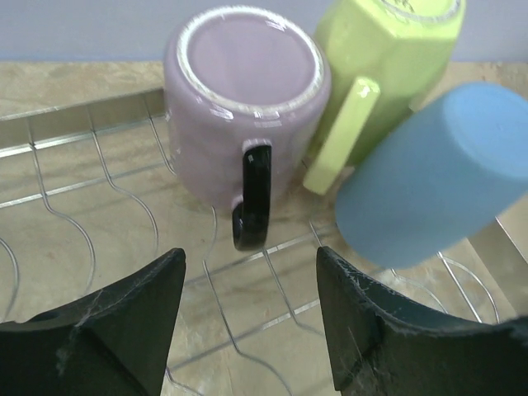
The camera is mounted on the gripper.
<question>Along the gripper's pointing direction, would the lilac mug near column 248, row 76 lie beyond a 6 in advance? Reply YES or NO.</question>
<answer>NO</answer>
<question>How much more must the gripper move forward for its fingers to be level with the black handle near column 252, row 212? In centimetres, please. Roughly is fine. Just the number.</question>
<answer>2</answer>
